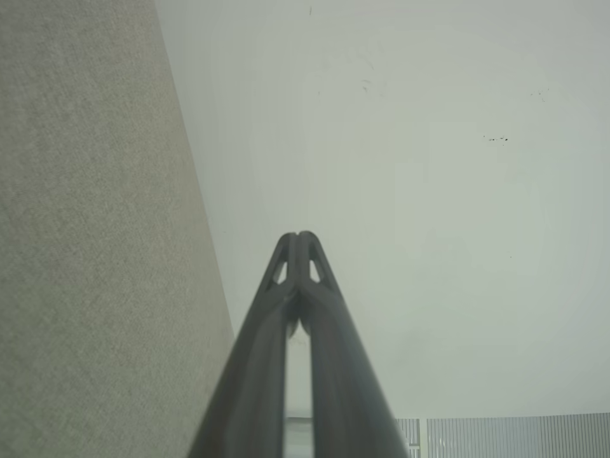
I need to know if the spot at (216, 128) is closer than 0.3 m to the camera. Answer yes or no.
no
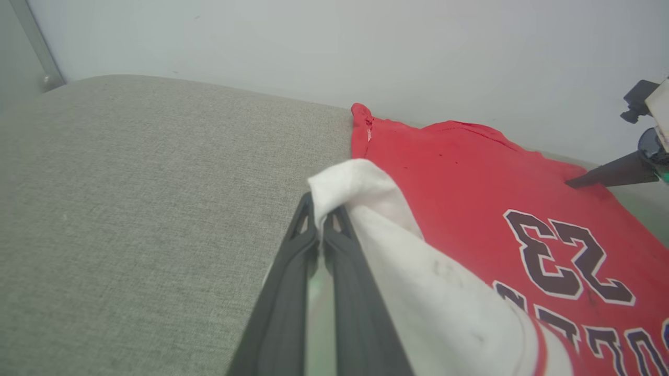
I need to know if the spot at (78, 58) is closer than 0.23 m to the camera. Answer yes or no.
no
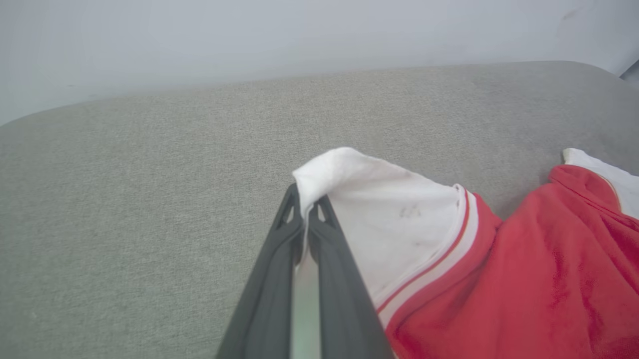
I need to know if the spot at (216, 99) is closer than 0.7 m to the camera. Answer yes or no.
yes
